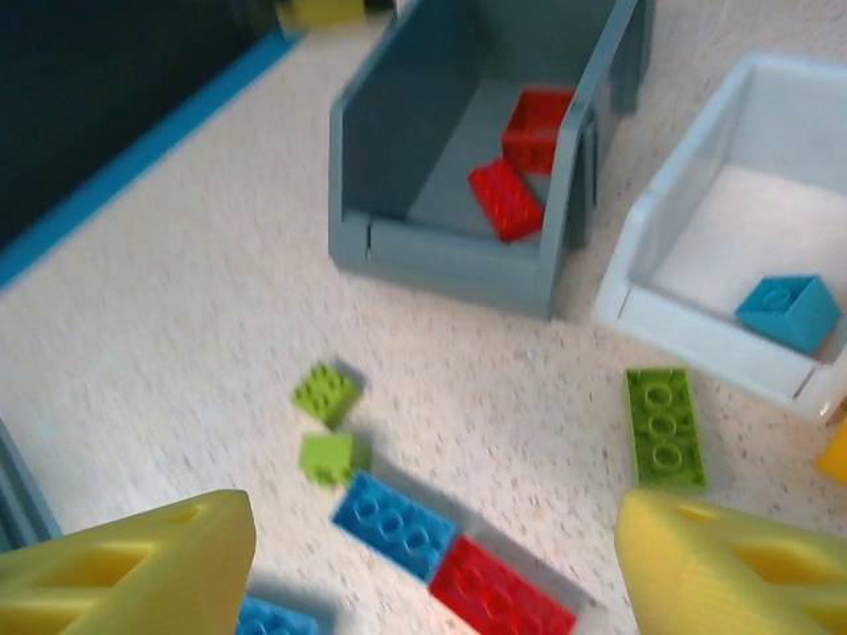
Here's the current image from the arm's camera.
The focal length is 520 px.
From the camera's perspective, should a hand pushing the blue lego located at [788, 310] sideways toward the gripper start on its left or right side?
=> Right.
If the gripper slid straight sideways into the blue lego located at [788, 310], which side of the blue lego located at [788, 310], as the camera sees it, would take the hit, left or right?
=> Left.
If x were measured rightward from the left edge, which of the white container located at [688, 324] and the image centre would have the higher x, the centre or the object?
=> The object.
